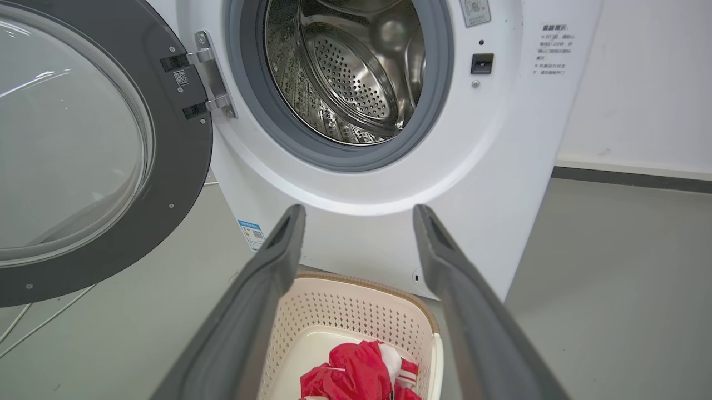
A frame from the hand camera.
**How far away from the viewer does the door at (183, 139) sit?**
43.6 centimeters

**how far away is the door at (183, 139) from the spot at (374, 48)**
51.1 centimeters

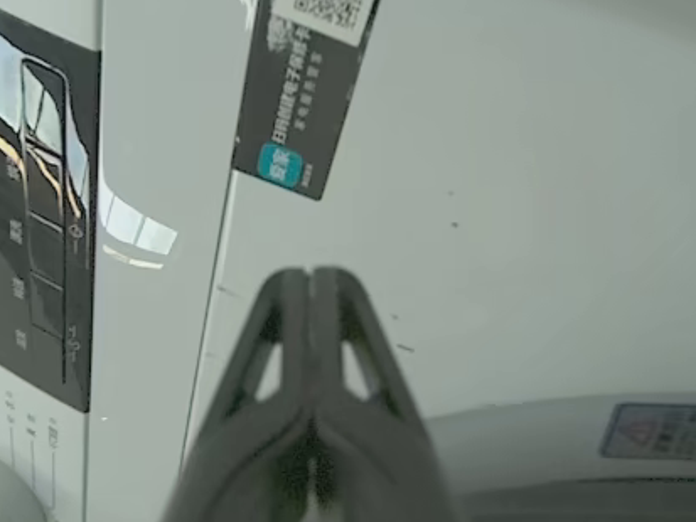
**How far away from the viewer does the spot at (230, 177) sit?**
22.5 centimeters

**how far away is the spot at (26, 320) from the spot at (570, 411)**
18.6 centimeters

